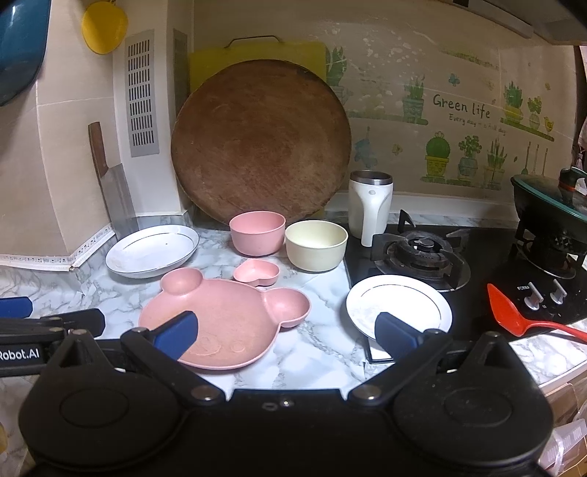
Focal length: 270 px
[request] In the actual world, point (272,104) is how far from point (274,65)? Round it. Reply in plain English.
[reply] Roughly 8 cm.
[request] In the actual world, point (101,126) is how far from point (266,42)? Round it. Reply in plain English.
[reply] Roughly 42 cm.
[request] In the actual world, point (440,214) is how far from point (226,321)? Round it. Reply in plain English.
[reply] Roughly 67 cm.
[request] Which of point (226,321) and point (272,104) is at the greater distance from the camera? Reply in plain English.
[reply] The more distant is point (272,104).
[request] Taking point (266,42) as the reference, how far behind it is point (440,214) in depth? Round it. Reply in plain English.
[reply] The gap is 21 cm.
[request] Depth reading at point (274,65)? Round it. Reply in plain English.
[reply] It's 44 cm away.
[request] Can you tell me which is farther away, point (437,192) or point (101,126)? Reply in plain English.
[reply] It's point (437,192).
